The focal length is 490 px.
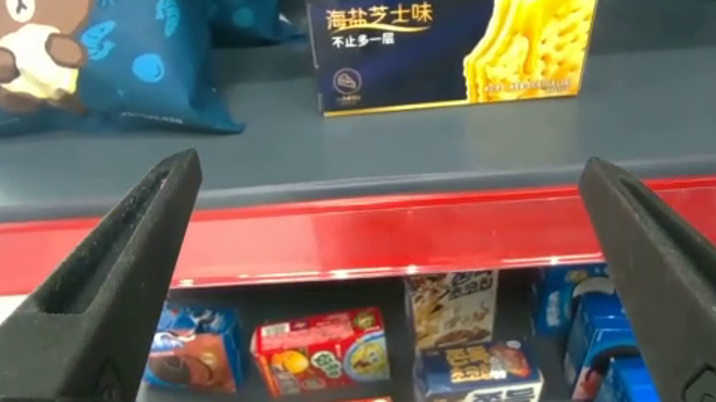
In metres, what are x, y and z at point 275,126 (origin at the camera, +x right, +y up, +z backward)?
(-0.051, 0.047, -0.312)

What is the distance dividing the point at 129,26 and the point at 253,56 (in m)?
0.14

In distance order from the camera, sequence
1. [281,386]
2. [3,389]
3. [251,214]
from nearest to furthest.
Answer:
[3,389] → [251,214] → [281,386]

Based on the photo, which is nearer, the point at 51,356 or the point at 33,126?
the point at 51,356

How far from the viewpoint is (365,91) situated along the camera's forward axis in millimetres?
305

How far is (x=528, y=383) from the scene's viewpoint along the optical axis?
435 millimetres

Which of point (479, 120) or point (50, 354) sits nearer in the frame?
point (50, 354)

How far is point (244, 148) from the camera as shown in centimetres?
29.4

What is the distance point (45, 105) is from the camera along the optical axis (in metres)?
0.29

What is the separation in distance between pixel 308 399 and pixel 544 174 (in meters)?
0.44

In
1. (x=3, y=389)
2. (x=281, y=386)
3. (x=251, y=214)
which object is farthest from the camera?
(x=281, y=386)

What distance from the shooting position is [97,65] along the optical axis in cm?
27.3

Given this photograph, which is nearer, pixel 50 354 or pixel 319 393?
pixel 50 354

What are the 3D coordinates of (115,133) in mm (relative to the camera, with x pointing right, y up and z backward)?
(-157, 44, -321)

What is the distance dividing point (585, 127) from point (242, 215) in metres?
0.20

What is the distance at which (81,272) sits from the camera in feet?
0.27

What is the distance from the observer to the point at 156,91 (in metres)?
0.28

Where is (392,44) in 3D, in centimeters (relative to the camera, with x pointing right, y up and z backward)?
(2.0, 9.0, -28.6)

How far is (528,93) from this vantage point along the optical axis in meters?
0.31

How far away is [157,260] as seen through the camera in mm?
97

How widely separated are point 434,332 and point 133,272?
546 mm

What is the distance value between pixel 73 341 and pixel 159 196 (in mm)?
37

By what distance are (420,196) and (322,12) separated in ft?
0.38
